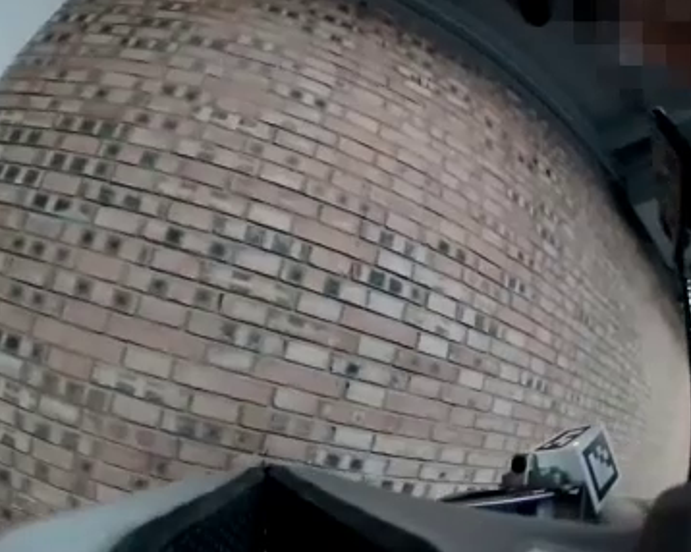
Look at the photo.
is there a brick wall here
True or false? true
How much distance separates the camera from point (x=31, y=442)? Point (x=31, y=442) sits about 355 mm away.
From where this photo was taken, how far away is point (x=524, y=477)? It's 230 mm away.
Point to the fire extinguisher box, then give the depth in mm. I can't find the fire extinguisher box in this picture.
